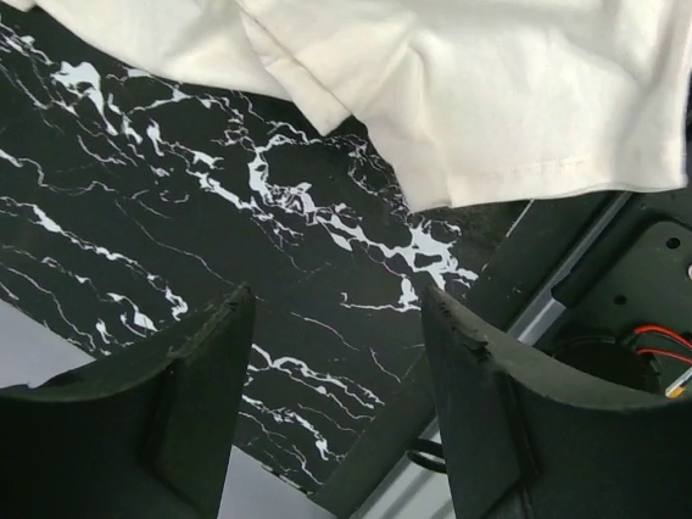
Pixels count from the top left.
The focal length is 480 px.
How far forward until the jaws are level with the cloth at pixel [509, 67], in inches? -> Roughly 5.2 inches ahead of the tips.
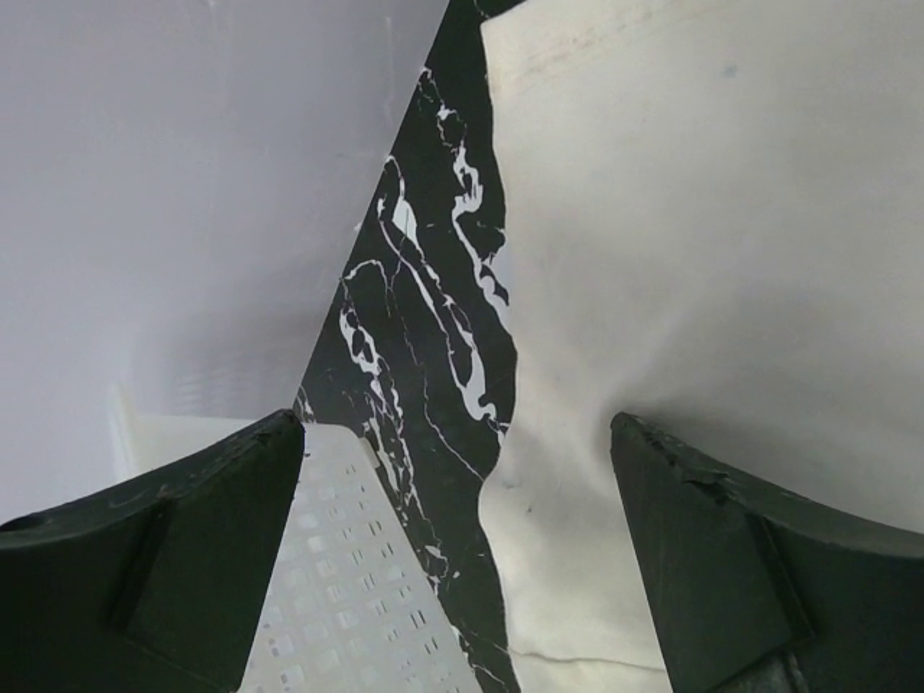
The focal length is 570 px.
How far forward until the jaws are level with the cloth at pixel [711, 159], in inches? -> Roughly 1.1 inches ahead of the tips.
